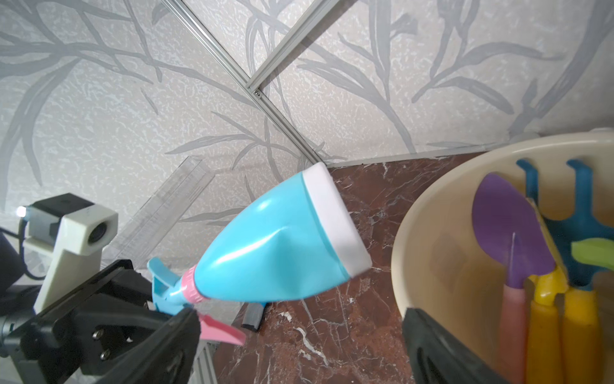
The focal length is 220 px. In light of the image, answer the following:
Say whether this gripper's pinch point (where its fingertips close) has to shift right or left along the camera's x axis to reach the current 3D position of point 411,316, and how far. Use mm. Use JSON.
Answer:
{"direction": "right", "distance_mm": 45}

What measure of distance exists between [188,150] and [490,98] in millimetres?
748

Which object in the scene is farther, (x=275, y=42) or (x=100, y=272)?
(x=275, y=42)

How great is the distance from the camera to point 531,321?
0.211 meters

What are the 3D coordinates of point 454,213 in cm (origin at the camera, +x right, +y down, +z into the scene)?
(17.8, 2.2, 24.8)

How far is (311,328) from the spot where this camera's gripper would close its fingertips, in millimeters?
436

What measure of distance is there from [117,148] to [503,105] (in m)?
0.883

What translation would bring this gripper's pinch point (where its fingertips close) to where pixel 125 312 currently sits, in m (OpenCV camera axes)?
(-0.150, 0.044, 0.089)

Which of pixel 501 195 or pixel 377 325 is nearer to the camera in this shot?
pixel 501 195

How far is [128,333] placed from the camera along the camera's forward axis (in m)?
0.207

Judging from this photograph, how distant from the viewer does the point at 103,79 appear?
22.17 inches

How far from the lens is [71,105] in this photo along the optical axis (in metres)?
0.534

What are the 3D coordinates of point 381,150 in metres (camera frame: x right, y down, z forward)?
(0.248, -0.120, 0.656)

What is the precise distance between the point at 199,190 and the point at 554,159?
2.422 feet

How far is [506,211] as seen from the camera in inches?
8.42

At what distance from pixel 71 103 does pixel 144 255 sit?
0.403 metres

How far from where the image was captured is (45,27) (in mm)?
505

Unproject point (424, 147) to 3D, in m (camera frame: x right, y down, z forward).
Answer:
(0.321, -0.110, 0.556)

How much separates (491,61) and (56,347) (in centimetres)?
61.9

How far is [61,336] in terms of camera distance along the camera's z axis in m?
0.168

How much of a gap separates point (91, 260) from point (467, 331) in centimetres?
40.8

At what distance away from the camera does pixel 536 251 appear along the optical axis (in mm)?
201

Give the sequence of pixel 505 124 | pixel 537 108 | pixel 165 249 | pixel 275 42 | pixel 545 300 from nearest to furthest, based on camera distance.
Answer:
pixel 545 300, pixel 537 108, pixel 505 124, pixel 275 42, pixel 165 249

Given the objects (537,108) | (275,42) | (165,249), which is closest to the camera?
(537,108)

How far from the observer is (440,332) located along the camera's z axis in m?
0.076

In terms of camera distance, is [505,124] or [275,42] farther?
[275,42]

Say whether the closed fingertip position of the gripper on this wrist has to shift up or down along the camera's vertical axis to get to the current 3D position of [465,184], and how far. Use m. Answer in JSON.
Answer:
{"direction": "up", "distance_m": 0.060}
